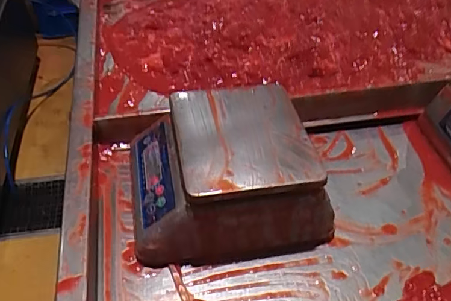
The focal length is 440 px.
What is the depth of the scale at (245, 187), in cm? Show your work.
Endpoints: (130, 173), (326, 173)
Physical size ~ 29.5 cm
Size in the image = 326 - 130 = 196 px
Distance = focal length * physical size / size in the image = 440 * 29.5 / 196 = 66.2 cm
